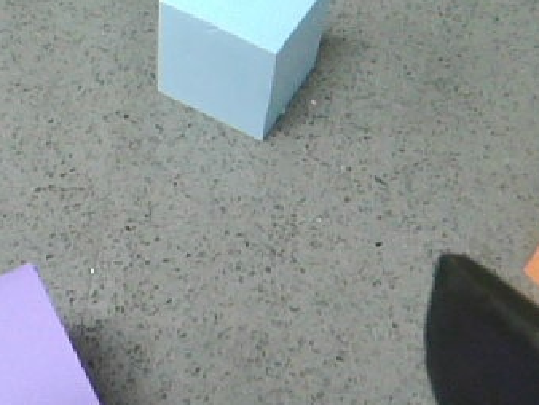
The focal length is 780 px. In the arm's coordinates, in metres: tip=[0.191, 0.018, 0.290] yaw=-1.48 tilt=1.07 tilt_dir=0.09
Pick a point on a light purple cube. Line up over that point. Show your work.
Light purple cube: at (3, 396)
Going straight down, the gripper lands: below the picture
Gap right in the picture ≈ -0.057 m
Gap up in the picture ≈ 0.037 m
Picture right, in the arm's axes = (cos(yaw), sin(yaw)) = (cos(-1.48), sin(-1.48)) = (0.091, -0.996)
Picture up, in the arm's axes = (-sin(yaw), cos(yaw)) = (0.996, 0.091)
Move = gap right × picture right + gap up × picture up = -0.057 × (0.091, -0.996) + 0.037 × (0.996, 0.091) = (0.032, 0.060) m
New position = tip + move = (0.191, 0.018) + (0.032, 0.060) = (0.223, 0.078) m
Distance to move = √(0.032² + 0.060²) = 0.068 m
Lined up before moving (within 0.02 m)? 0.068 ≥ 0.02, so no
